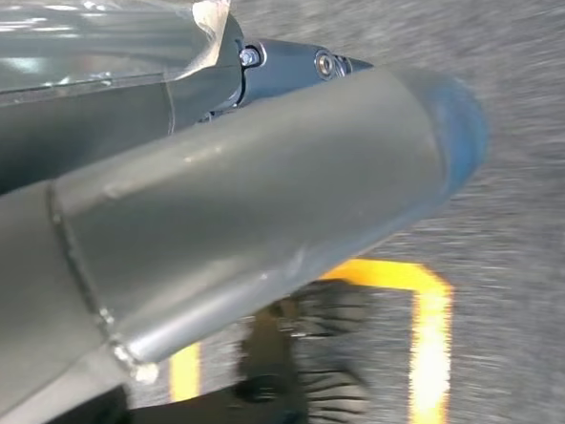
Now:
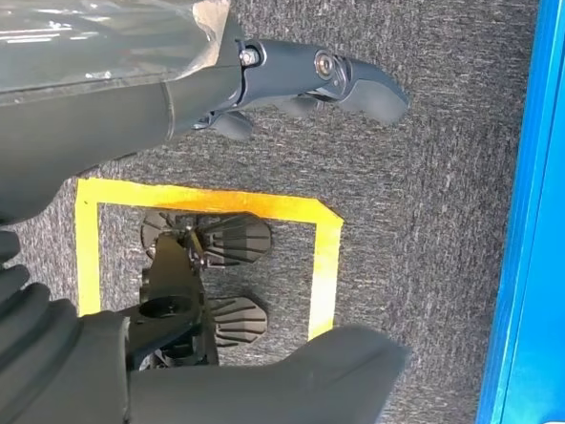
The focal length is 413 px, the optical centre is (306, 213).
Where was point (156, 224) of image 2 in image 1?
hidden
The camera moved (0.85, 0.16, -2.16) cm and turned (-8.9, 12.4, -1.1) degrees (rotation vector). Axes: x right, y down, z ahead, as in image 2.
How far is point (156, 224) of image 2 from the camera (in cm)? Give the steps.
Same point in image 1: hidden, so can't triangulate
Estimated depth: about 44.4 cm
